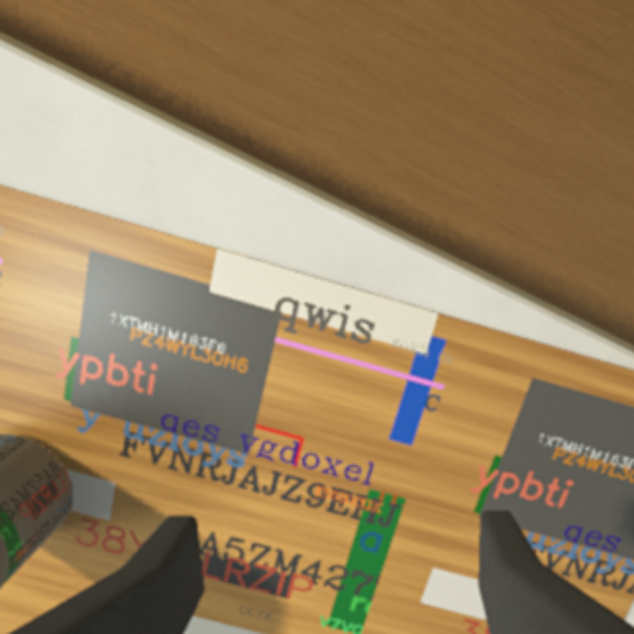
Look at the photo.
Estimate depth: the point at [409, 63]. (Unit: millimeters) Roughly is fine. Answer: 974
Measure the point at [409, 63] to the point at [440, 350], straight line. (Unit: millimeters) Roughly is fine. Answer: 781
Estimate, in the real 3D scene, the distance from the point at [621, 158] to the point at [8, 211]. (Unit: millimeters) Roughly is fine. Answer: 882
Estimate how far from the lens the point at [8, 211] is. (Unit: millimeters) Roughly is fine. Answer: 297
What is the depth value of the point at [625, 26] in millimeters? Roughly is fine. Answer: 922
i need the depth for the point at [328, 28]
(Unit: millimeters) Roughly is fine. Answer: 980
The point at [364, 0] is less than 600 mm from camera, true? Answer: no
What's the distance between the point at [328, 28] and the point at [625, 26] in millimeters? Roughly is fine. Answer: 396
